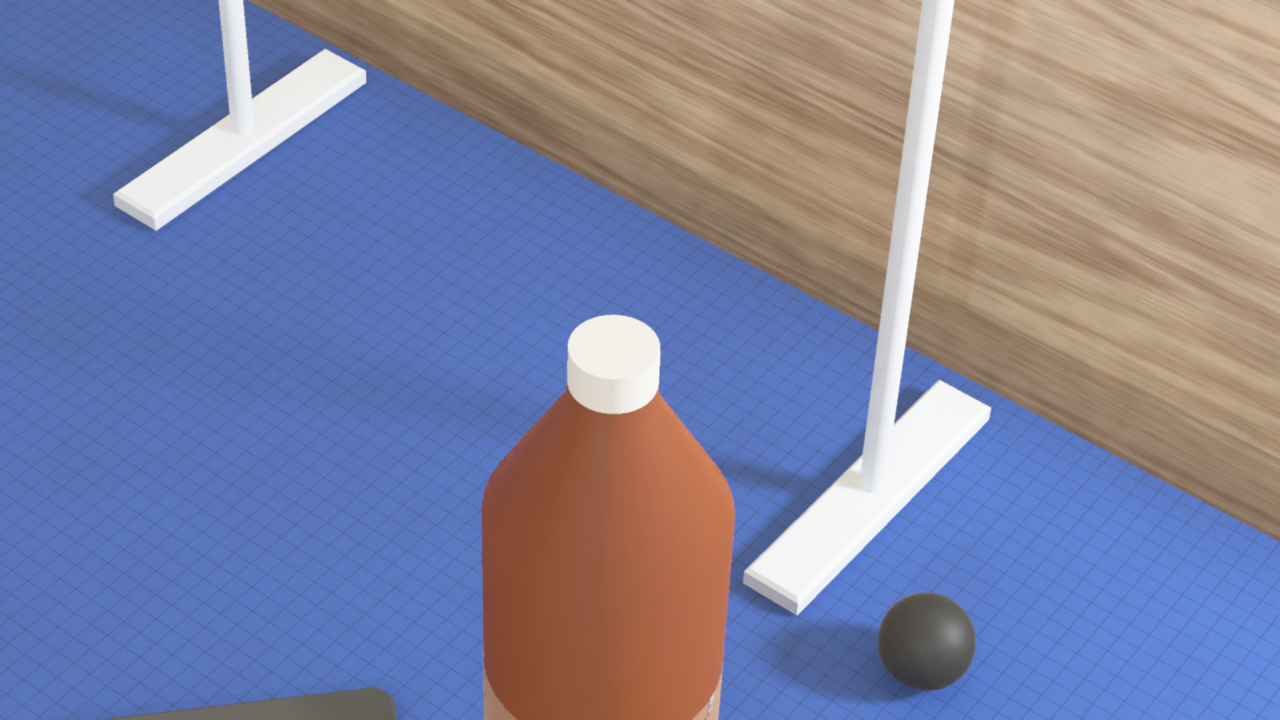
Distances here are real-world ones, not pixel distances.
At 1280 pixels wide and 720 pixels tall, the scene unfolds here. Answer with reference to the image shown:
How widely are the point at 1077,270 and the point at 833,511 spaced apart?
8.45 inches

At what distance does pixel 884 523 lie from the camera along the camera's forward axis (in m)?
1.222

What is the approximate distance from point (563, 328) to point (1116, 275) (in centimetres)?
27.9

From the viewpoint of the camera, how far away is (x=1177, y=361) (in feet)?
4.366

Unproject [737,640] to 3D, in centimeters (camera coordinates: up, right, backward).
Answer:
(-12.5, 4.3, -117.4)

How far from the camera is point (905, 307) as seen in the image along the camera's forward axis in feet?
3.751

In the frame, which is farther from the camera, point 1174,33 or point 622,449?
point 1174,33

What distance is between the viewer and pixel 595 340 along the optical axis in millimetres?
860

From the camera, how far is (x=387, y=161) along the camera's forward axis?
140.3 cm

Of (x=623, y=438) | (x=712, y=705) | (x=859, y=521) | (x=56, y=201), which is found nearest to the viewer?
(x=623, y=438)

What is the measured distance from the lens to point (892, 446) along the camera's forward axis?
1.247 meters

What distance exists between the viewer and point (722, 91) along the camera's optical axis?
143.0 centimetres

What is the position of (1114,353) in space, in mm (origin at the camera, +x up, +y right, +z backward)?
(3, 244, -1355)

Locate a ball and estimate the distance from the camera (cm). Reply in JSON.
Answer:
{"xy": [926, 641], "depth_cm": 112.9}

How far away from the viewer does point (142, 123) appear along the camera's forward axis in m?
1.419

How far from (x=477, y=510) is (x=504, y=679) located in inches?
11.55

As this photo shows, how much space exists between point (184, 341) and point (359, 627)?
8.11 inches

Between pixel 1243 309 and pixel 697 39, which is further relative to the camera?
pixel 697 39
